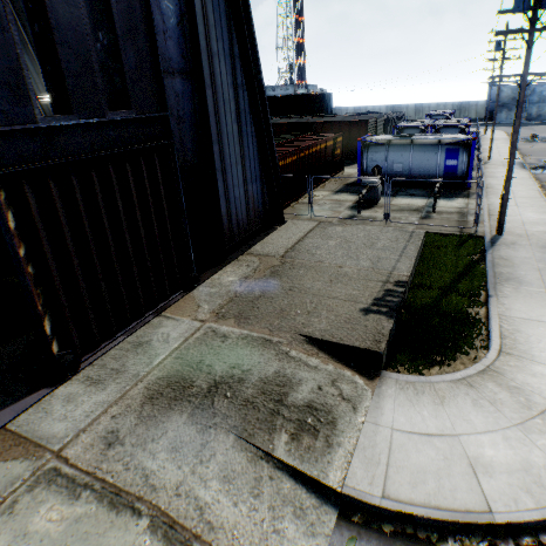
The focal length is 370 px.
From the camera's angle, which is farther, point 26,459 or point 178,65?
point 178,65

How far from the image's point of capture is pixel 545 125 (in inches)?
1983

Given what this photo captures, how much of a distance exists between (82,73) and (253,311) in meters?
6.69

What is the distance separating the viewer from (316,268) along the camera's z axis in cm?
1228

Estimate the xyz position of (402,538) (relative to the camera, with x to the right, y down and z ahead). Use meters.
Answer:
(1.88, 3.79, 5.65)

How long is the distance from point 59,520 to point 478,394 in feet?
24.5

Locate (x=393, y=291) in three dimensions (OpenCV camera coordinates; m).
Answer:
(3.44, 0.48, 10.58)

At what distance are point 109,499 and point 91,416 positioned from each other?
190 centimetres

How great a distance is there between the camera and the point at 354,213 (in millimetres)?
18964

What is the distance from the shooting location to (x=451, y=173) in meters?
21.8

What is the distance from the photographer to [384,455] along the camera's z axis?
6.62m

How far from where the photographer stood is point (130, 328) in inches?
386

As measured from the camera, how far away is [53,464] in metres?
6.50

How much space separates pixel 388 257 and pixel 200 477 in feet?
29.8

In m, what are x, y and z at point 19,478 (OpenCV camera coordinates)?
(-3.94, 3.17, 6.33)

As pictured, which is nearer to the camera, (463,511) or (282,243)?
(463,511)

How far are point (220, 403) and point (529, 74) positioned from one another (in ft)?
48.5

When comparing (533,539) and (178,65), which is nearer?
(533,539)

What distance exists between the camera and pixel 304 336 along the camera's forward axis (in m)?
9.10

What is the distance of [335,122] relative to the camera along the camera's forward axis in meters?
33.0

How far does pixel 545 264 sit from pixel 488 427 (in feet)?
27.1

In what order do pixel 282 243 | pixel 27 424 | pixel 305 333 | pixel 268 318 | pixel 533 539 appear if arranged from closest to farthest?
pixel 533 539, pixel 27 424, pixel 305 333, pixel 268 318, pixel 282 243

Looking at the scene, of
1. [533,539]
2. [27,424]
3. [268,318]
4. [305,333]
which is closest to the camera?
[533,539]
